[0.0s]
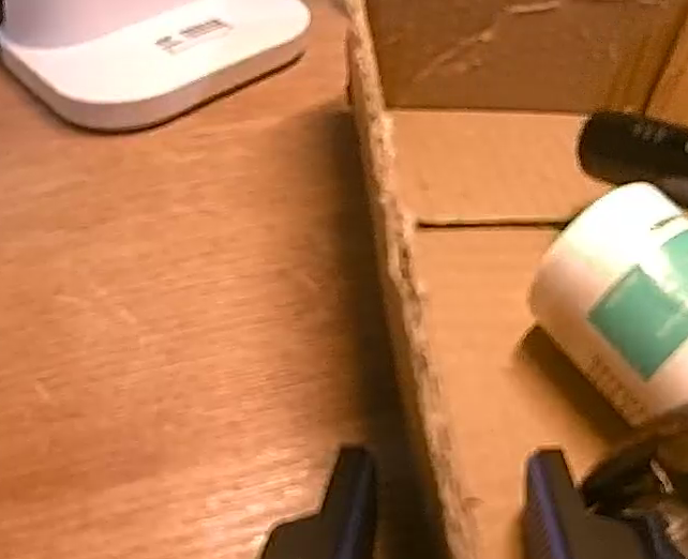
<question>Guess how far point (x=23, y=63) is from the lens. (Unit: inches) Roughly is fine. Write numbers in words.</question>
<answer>eight inches</answer>
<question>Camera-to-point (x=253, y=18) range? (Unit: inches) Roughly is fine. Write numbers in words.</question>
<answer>nine inches</answer>
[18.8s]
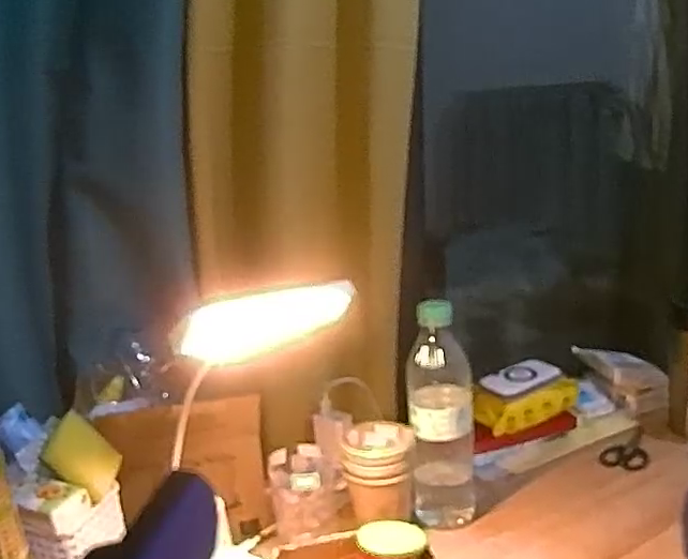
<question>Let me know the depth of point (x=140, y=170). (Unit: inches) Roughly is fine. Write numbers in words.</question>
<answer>twenty-four inches</answer>
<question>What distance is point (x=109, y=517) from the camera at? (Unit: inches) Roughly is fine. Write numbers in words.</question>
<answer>twenty inches</answer>
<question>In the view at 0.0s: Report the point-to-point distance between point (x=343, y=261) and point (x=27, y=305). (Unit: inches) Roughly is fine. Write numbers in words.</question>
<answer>three inches</answer>
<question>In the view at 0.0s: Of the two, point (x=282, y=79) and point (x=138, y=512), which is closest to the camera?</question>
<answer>point (x=138, y=512)</answer>
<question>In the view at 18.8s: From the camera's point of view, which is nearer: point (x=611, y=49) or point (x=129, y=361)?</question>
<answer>point (x=129, y=361)</answer>
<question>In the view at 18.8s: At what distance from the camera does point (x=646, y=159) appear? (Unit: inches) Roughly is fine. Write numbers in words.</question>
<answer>forty-nine inches</answer>
